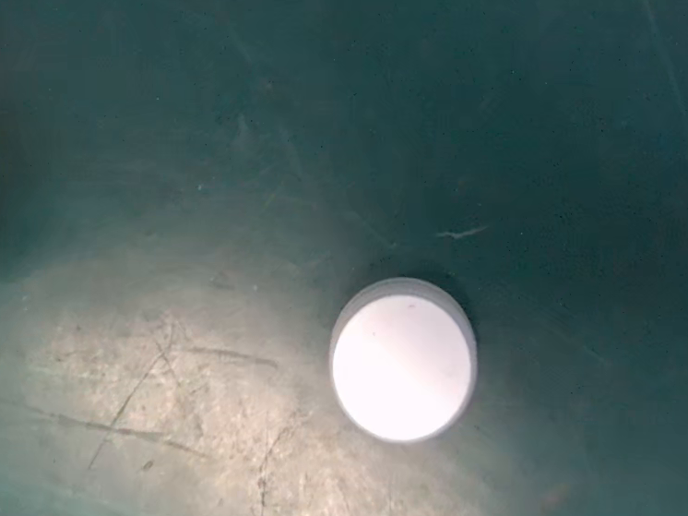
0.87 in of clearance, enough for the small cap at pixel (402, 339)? nope
